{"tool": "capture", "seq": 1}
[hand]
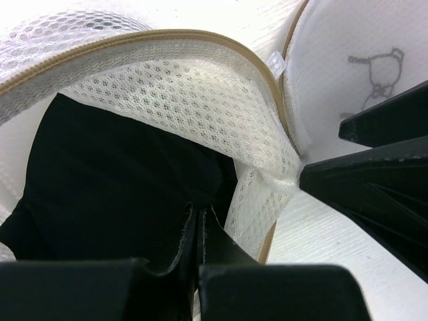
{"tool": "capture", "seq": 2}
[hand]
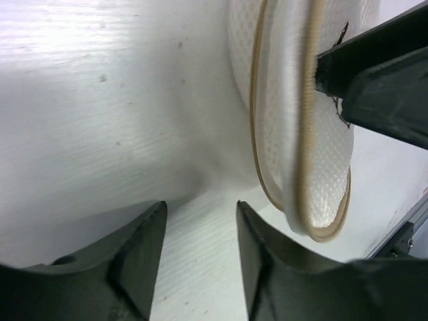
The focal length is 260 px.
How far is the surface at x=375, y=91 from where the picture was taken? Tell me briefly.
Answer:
That's 3.0 inches.
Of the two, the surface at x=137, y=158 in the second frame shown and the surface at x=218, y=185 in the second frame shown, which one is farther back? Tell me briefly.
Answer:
The surface at x=218, y=185 in the second frame shown is further away.
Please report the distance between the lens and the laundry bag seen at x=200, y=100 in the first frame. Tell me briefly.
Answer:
I'd estimate 4.8 inches.
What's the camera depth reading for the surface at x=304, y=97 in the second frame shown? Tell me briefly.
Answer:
Maybe 4.1 inches.
